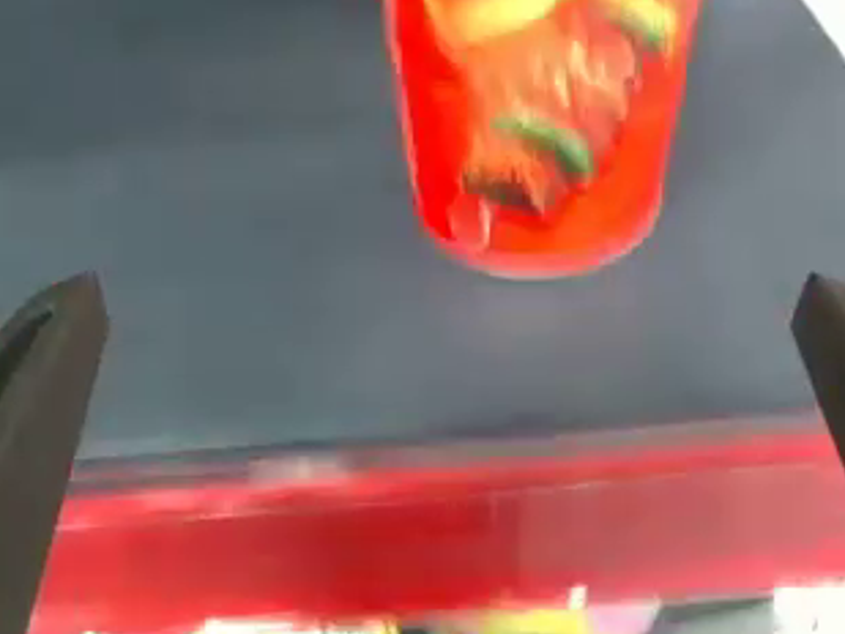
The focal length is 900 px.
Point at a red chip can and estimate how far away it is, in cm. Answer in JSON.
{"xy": [545, 34], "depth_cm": 17.6}
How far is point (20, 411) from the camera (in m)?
0.094
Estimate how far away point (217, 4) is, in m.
0.330
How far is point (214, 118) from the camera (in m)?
0.284
